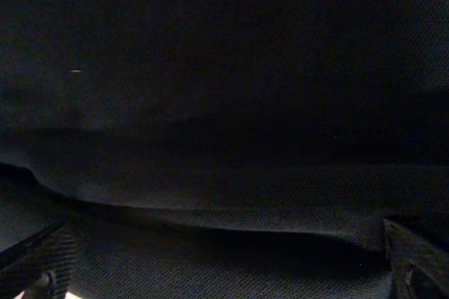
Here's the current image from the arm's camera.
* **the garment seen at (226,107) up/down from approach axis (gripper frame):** up 3.4 centimetres
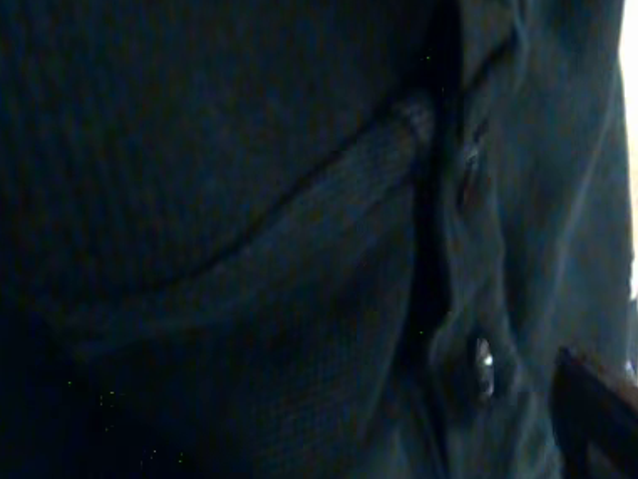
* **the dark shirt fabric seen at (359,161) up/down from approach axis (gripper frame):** up 2.5 centimetres
